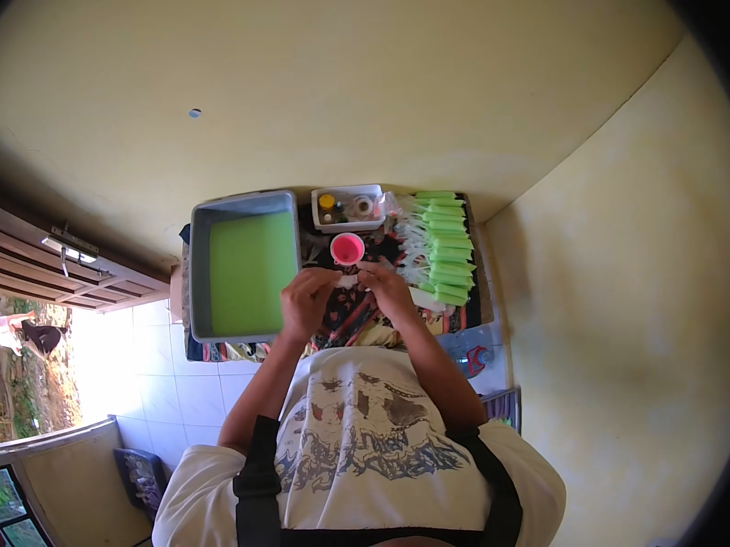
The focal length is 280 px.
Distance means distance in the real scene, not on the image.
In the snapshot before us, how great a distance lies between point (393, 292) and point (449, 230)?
0.429 meters

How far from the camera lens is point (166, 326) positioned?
1.342 meters

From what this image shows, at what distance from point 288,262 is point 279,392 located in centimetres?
45.8

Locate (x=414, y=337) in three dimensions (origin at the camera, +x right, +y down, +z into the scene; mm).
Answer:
(85, 109, 468)

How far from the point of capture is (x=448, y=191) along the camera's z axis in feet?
2.925

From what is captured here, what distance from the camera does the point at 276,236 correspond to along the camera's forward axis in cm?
80.8

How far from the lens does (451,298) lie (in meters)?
0.829

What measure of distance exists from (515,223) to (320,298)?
3.222 feet

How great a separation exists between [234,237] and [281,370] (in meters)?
0.505

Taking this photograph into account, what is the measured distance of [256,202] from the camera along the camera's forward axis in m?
0.716

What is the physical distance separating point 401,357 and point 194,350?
2.010ft

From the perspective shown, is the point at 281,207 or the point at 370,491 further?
the point at 281,207

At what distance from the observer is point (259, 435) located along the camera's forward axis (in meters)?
0.311

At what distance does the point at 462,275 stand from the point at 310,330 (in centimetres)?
52.3

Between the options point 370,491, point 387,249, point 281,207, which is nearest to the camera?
point 370,491

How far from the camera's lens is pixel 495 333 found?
1251mm

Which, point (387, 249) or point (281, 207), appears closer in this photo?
point (281, 207)

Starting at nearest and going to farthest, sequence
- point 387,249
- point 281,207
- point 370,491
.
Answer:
point 370,491 → point 281,207 → point 387,249

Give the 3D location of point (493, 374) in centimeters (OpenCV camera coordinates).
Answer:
(65.2, 50.0, 123.8)

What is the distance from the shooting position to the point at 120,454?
1.025 meters

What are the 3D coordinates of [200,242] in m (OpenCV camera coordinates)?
(-0.447, -0.086, 0.673)

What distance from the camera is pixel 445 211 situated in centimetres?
82.4

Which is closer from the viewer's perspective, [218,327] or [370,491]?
[370,491]
